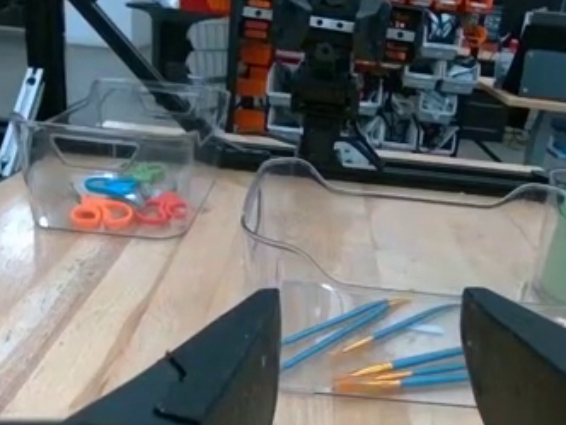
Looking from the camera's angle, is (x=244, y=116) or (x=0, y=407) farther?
(x=244, y=116)

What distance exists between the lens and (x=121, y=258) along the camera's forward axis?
19.65 inches

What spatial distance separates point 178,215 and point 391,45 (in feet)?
6.293

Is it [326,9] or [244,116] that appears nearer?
[326,9]

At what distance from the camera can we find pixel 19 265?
472 millimetres

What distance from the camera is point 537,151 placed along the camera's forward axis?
2609mm

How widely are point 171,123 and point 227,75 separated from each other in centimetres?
210.8

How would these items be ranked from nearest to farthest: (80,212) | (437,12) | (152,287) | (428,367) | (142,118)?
(428,367) → (152,287) → (80,212) → (142,118) → (437,12)

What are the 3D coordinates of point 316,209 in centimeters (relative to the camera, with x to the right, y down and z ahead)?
(4.0, -0.4, 65.2)

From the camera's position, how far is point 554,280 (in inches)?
18.91

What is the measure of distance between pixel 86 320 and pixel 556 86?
2.255 meters

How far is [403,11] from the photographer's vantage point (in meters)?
2.197

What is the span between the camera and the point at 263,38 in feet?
8.691

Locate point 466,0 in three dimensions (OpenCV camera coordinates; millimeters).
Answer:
(731, -842, 2141)

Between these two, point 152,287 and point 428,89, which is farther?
point 428,89

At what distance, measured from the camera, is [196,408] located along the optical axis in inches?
2.42

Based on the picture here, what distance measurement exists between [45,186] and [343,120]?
0.389 metres

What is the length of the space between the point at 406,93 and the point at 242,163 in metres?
1.749

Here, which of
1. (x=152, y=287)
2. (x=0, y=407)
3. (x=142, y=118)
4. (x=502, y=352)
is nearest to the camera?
(x=502, y=352)

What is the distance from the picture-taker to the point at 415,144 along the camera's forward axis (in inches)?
93.28

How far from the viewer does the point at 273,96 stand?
2453 millimetres

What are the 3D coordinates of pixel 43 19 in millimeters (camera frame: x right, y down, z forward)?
(-295, -238, 694)

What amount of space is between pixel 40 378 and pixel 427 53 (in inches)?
83.62
